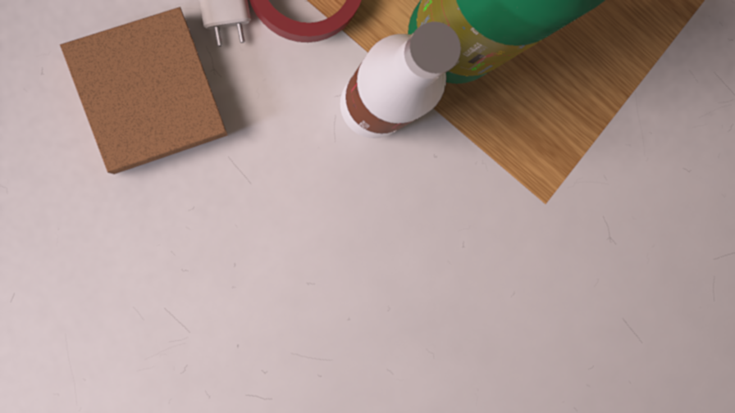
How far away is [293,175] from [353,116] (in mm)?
81

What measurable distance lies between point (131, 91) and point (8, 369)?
9.88 inches

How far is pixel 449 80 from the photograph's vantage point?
2.157ft

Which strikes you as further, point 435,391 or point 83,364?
point 435,391

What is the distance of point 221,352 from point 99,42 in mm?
275

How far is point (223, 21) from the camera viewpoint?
624mm

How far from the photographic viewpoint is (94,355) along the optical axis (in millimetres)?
622

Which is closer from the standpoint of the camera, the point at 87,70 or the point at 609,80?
the point at 87,70

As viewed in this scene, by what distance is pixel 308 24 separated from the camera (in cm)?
62.5

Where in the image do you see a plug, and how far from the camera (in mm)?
[225,15], 624 mm

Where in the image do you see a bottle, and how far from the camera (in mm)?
(399, 80), 476 mm

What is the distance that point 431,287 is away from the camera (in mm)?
664

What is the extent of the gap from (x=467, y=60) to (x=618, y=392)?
0.345m

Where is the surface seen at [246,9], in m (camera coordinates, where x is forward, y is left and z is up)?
(0.629, 0.102, 0.167)

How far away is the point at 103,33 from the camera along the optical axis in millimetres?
596

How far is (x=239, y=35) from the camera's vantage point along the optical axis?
0.632m

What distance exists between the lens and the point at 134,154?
0.599 meters

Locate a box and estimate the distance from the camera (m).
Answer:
[143, 90], 0.600 m

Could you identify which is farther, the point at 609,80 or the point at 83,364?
the point at 609,80

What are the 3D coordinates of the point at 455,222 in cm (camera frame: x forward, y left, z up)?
(66.8, -7.9, -1.4)
